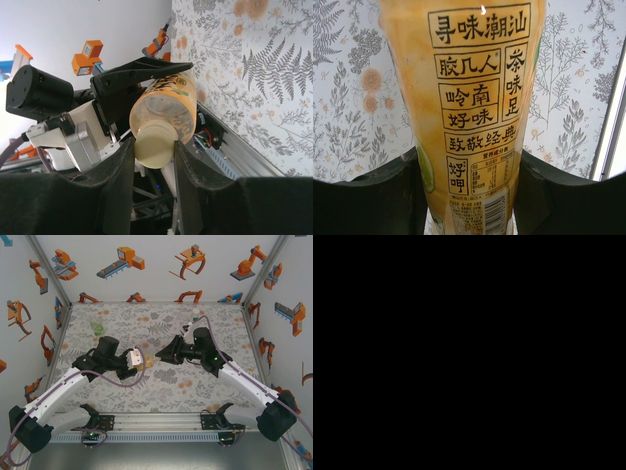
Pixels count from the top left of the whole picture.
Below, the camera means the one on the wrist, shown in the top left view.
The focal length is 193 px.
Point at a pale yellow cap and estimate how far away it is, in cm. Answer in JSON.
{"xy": [156, 149], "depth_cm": 14.1}
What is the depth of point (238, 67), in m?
0.391
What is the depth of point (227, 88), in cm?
43.7
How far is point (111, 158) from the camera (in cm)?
10.0
